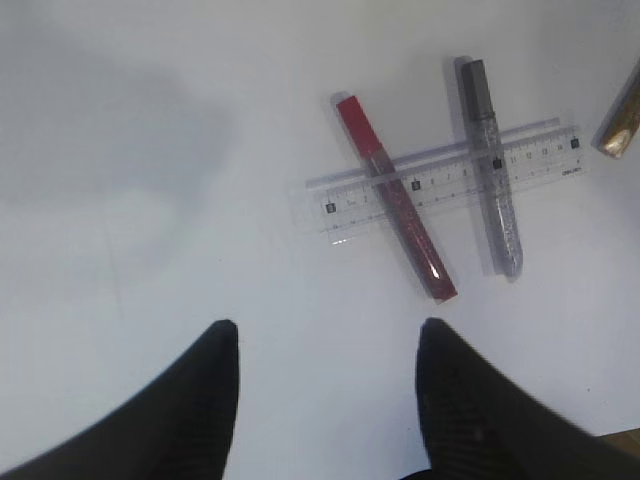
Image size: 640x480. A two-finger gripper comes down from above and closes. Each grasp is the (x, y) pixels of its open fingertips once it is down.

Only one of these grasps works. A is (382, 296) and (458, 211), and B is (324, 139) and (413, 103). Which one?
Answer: A

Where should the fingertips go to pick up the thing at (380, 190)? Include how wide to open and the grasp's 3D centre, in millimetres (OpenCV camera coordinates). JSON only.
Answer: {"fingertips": [[374, 268], [451, 210]], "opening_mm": 57, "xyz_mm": [53, 9, 283]}

